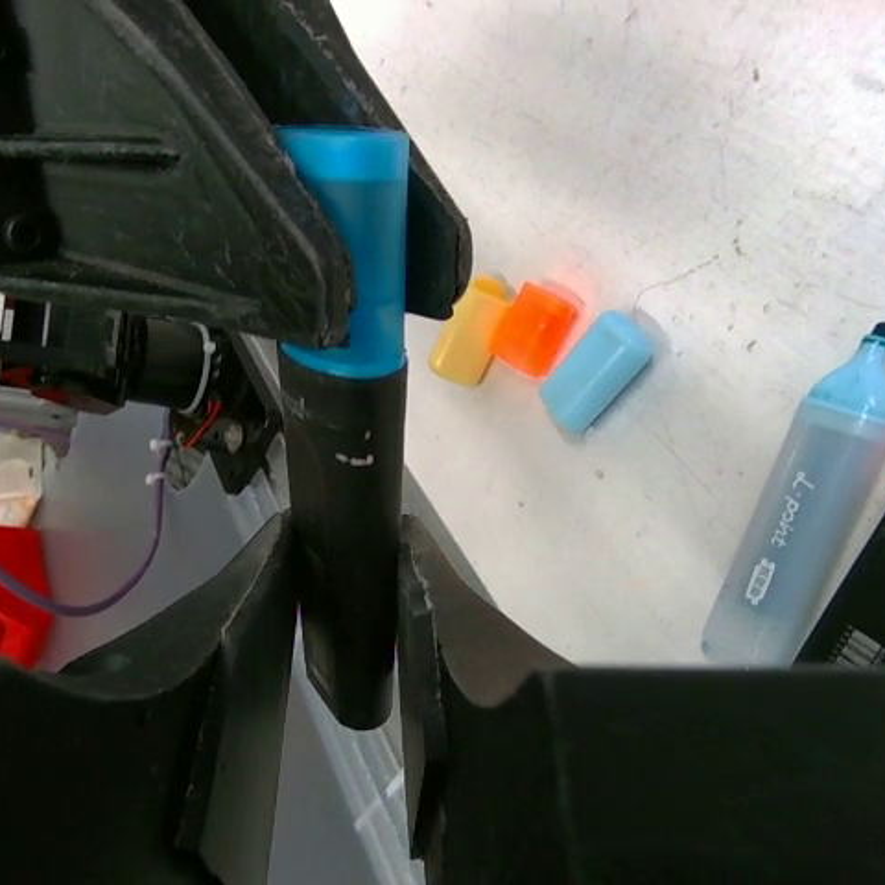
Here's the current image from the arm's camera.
Input: To grasp the blue cap at (614, 349), what opening width is needed? Tell me briefly.
Output: The blue cap at (614, 349) is roughly 2.2 cm across.
Input: which is nearer, the yellow marker or the blue cap at (614, 349)
Use a full sentence.
Output: Of the yellow marker and the blue cap at (614, 349), the one in front from the camera's view is the blue cap.
Input: Tell me the distance between the camera and the orange cap at (533, 330). Use a full sentence.
Output: The range from the camera to the orange cap at (533, 330) is 27.7 cm.
Input: Give me the longest visible dimension of the blue cap at (614, 349). Use a full sentence.
Output: Lengthwise, the blue cap at (614, 349) comes in at around 4.2 cm.
